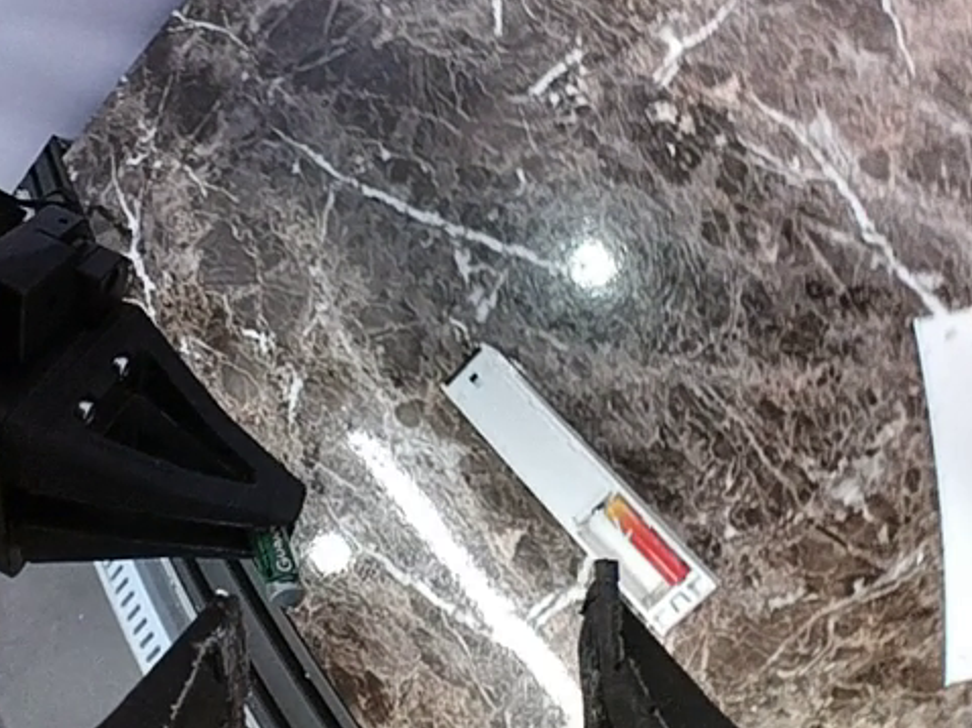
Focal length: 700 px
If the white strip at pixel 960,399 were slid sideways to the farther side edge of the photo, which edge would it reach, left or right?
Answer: Left
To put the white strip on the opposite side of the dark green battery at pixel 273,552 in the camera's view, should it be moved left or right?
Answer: Left
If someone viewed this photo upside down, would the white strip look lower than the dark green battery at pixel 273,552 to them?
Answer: Yes
